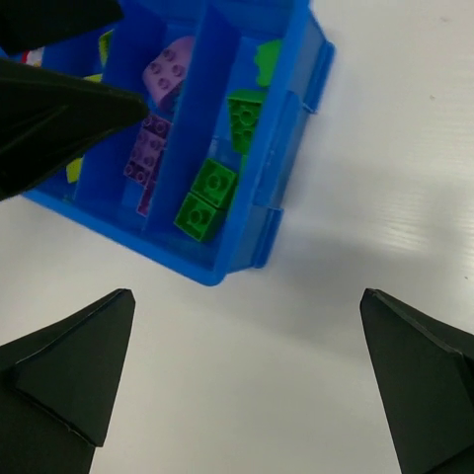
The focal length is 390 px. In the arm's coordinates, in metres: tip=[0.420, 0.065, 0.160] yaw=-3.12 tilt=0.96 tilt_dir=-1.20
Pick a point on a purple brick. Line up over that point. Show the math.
Purple brick: pixel (164, 74)
Spot straight below the gripper: (345, 272)
Offset right in the picture ≈ -0.136 m
Offset up in the picture ≈ 0.164 m
Picture right, in the arm's axes = (cos(yaw), sin(yaw)) = (cos(-3.12), sin(-3.12)) = (-1.000, -0.022)
Picture up, in the arm's axes = (-sin(yaw), cos(yaw)) = (0.022, -1.000)
Move = offset right × picture right + offset up × picture up = -0.136 × (-1.000, -0.022) + 0.164 × (0.022, -1.000) = (0.140, -0.161) m
Target = tip + move = (0.420, 0.065) + (0.140, -0.161) = (0.560, -0.096) m
Length of the move = √(0.140² + (-0.161)²) = 0.213 m
Already lined up (within 0.02 m)? 0.213 ≥ 0.02, so no
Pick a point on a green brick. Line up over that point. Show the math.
Green brick: pixel (214, 183)
Spot straight below the gripper: (345, 272)
Offset right in the picture ≈ -0.104 m
Offset up in the picture ≈ 0.074 m
Picture right, in the arm's axes = (cos(yaw), sin(yaw)) = (cos(-3.12), sin(-3.12)) = (-1.000, -0.022)
Picture up, in the arm's axes = (-sin(yaw), cos(yaw)) = (0.022, -1.000)
Move = offset right × picture right + offset up × picture up = -0.104 × (-1.000, -0.022) + 0.074 × (0.022, -1.000) = (0.106, -0.072) m
Target = tip + move = (0.420, 0.065) + (0.106, -0.072) = (0.526, -0.007) m
Length of the move = √(0.106² + (-0.072)²) = 0.128 m
Already lined up (within 0.02 m)? 0.128 ≥ 0.02, so no
